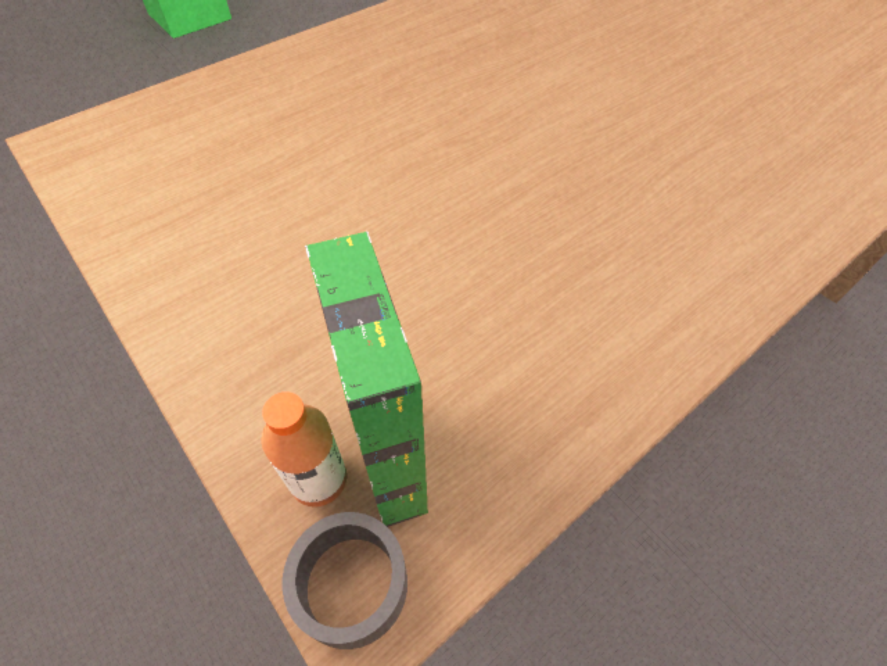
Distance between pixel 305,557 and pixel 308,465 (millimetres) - 82mm
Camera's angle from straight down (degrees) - 35°
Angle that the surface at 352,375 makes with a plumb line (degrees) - 90°
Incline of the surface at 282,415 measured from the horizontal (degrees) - 0°
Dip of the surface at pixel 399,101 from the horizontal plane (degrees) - 0°
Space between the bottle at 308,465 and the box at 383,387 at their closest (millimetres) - 20mm
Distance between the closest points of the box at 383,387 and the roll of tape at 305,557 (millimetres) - 6mm
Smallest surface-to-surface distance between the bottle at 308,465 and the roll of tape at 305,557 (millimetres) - 27mm
